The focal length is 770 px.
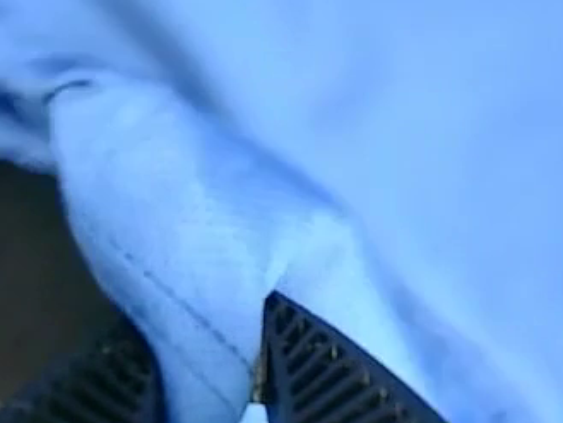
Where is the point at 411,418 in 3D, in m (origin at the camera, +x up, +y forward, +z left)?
(-0.025, 0.098, -0.016)

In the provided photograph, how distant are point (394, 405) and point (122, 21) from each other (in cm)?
7.8

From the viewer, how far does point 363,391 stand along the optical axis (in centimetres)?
10.4

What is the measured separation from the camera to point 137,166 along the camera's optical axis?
0.415 feet

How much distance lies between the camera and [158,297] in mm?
122

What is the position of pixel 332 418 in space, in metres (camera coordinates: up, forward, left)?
(-0.026, 0.098, -0.006)

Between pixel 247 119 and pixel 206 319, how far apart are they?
0.04 m

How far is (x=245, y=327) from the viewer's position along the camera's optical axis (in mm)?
122

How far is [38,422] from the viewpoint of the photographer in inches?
3.69

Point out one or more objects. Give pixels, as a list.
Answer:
- blue shirt (397, 35)

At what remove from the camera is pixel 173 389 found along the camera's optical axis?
0.386 ft

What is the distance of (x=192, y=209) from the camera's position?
125mm

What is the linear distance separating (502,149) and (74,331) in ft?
0.35

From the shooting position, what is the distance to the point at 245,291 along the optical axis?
12.4 cm
